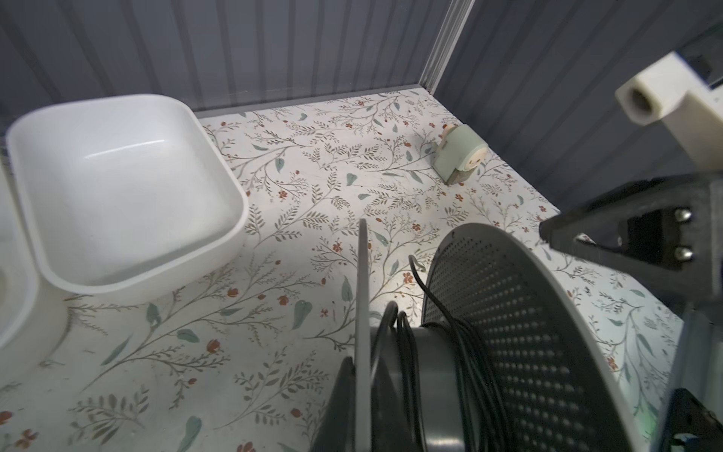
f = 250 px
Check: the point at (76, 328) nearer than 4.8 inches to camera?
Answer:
No.
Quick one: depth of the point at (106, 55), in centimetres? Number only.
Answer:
34.4
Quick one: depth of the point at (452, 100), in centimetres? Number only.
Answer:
72.3
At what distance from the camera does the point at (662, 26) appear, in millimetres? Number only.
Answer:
400
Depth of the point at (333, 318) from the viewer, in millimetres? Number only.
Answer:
299
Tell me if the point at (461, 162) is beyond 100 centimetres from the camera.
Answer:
No.
